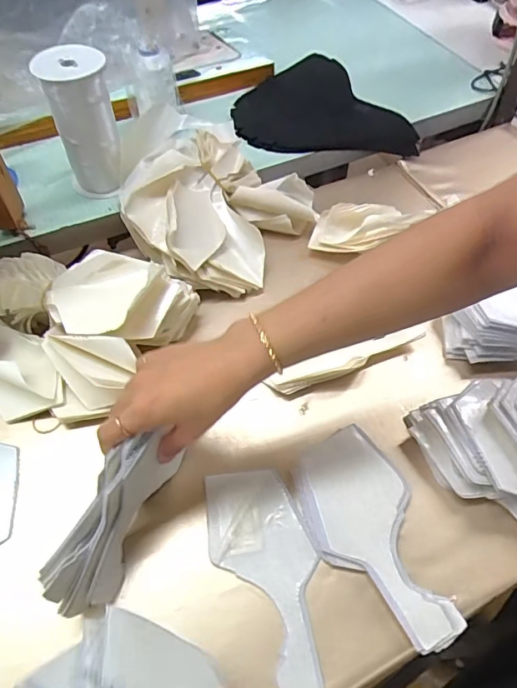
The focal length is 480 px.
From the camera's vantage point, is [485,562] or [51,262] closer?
[485,562]

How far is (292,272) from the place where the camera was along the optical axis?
2.003ft

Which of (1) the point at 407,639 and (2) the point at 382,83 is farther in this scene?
(2) the point at 382,83

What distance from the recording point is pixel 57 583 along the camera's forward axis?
1.185 feet

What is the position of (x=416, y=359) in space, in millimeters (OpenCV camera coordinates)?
(178, 17, 545)

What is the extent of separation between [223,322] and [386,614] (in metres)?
0.335

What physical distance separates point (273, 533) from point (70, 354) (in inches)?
10.17

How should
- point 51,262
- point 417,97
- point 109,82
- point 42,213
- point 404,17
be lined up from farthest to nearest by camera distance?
point 404,17
point 417,97
point 109,82
point 42,213
point 51,262

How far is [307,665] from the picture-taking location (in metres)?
0.382

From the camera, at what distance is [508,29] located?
0.863m

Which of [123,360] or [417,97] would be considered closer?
[123,360]

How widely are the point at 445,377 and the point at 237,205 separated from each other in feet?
1.076

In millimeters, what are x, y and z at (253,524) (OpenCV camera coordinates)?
(-5, 163, 438)

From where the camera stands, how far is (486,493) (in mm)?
443

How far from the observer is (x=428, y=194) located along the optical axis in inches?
27.27

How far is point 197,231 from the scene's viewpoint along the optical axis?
57.6cm

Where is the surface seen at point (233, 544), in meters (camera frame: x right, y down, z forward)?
(-0.022, 0.177, 0.428)

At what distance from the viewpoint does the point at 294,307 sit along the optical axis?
36.9 cm

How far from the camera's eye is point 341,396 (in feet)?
1.696

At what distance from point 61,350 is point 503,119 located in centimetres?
76.4

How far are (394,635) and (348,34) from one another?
38.54 inches

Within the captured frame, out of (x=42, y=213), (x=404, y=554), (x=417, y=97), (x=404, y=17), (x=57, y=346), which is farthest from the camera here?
(x=404, y=17)

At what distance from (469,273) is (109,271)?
335 millimetres
